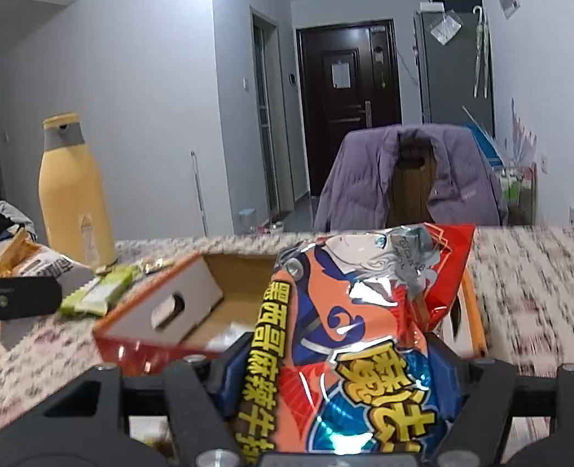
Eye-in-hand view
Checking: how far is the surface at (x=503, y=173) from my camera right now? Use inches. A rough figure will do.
74 in
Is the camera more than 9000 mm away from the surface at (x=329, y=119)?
no
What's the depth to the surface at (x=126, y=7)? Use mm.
2757 mm
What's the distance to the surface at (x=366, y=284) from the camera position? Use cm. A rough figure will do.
14 cm
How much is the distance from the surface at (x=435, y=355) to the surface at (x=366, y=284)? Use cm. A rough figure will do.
4 cm
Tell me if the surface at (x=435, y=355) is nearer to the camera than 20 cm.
yes
